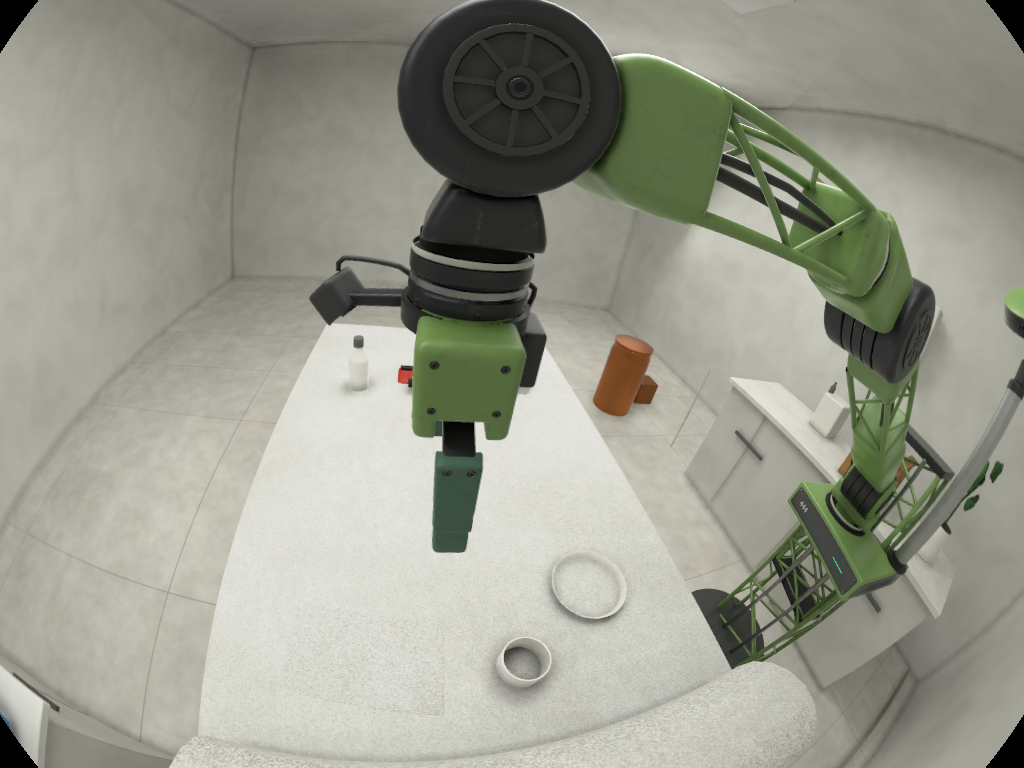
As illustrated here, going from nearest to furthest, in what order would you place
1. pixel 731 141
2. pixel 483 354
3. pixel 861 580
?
pixel 483 354 < pixel 731 141 < pixel 861 580

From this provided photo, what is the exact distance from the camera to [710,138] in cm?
12.2

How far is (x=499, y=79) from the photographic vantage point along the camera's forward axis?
0.095 meters

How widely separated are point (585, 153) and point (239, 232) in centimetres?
521.7

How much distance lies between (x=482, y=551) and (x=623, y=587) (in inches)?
13.26

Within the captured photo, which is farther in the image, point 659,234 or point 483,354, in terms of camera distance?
point 659,234

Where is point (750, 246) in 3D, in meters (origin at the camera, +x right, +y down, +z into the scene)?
(2.219, -1.279, 2.755)

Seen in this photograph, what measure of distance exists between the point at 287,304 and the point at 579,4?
3904mm

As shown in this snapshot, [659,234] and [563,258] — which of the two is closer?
[659,234]

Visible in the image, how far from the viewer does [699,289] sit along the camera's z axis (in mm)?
3464

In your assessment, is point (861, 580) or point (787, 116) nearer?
point (861, 580)

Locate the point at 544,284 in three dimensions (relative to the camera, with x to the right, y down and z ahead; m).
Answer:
(0.446, -1.365, 4.904)

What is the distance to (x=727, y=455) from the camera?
1969mm

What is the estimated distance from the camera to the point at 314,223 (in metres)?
3.763

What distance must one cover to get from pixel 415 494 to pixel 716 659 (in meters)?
0.835

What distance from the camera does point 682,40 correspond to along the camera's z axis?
1.732 meters

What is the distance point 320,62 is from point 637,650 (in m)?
5.363

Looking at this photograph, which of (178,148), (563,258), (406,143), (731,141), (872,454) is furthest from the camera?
(563,258)

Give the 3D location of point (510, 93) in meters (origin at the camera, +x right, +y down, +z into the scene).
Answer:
(-0.001, -0.100, 0.099)

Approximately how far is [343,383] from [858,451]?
4.822 ft

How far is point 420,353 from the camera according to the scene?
5.71 inches

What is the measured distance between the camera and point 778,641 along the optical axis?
78.0 cm

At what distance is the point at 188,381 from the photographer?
6.453 feet
